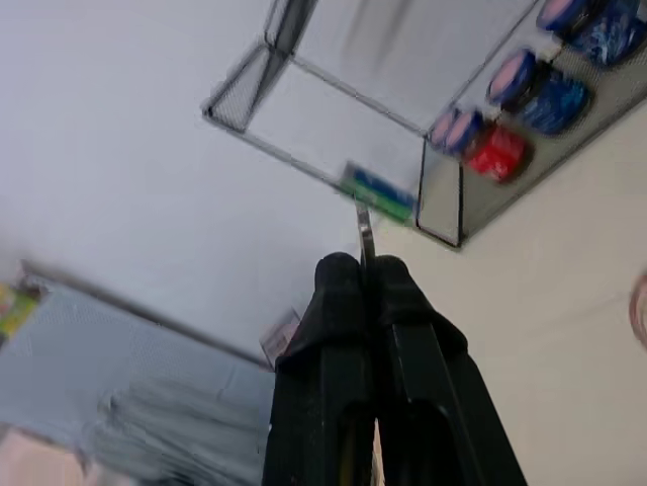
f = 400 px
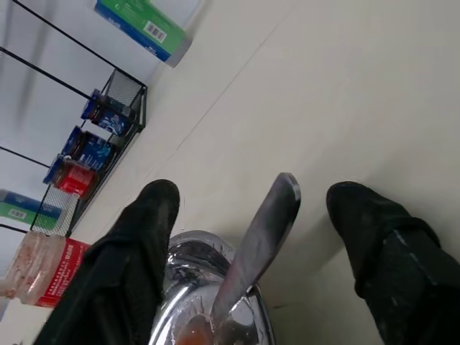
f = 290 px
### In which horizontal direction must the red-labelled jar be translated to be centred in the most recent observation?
right

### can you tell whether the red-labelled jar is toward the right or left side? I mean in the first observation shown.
right

